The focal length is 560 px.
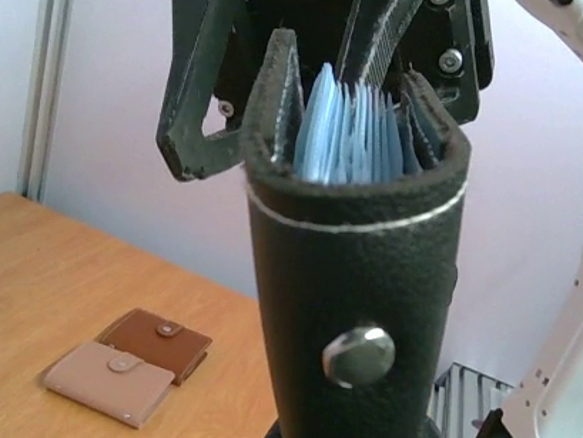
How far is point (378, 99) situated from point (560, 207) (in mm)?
735

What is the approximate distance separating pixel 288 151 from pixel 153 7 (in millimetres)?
810

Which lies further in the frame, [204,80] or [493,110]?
[493,110]

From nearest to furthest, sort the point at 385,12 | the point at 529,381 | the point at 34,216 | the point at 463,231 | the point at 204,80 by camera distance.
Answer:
the point at 385,12
the point at 204,80
the point at 529,381
the point at 463,231
the point at 34,216

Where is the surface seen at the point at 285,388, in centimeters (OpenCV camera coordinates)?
(-0.1, 1.8, 5.9)

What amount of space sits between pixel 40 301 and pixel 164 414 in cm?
22.2

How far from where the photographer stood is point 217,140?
167 mm

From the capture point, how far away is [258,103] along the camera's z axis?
2.65 inches

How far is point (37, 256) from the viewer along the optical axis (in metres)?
0.77

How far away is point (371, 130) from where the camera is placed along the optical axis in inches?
2.85

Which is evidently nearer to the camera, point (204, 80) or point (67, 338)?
point (204, 80)

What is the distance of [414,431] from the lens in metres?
0.06

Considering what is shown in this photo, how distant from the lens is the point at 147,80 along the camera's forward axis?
0.83 metres

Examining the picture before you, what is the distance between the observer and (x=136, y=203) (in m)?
0.90

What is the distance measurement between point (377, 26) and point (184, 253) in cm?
78.4

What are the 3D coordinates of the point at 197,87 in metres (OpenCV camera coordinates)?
(-0.026, -0.036, 0.161)

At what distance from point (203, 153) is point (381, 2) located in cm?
6.3

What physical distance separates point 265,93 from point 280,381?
35 millimetres

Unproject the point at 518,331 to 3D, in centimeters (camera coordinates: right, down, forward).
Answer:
(33.6, 16.7, 79.1)

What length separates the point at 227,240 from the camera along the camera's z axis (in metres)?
0.87

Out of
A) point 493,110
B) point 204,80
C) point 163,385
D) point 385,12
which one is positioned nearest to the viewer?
point 385,12

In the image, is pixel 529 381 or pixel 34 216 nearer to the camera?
pixel 529 381

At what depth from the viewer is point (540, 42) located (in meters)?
0.67
